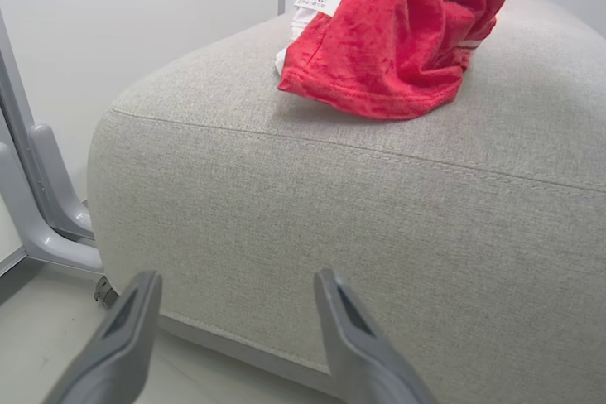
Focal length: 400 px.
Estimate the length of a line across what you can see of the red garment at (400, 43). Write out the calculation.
Real span: about 14.4 cm
Edge pixels: (292, 43), (478, 43)
Span in the image = 478 - 292 = 186 px
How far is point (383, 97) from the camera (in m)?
0.281
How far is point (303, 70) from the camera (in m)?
0.288
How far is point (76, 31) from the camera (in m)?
0.624
